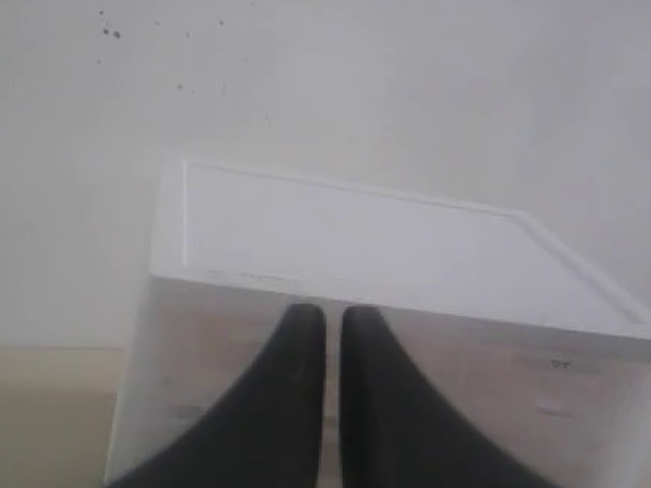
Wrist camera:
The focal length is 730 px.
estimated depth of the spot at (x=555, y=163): 78.7cm
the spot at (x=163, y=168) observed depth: 69.0cm
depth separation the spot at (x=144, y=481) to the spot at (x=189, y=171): 57.0cm
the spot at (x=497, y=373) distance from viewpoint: 48.4cm
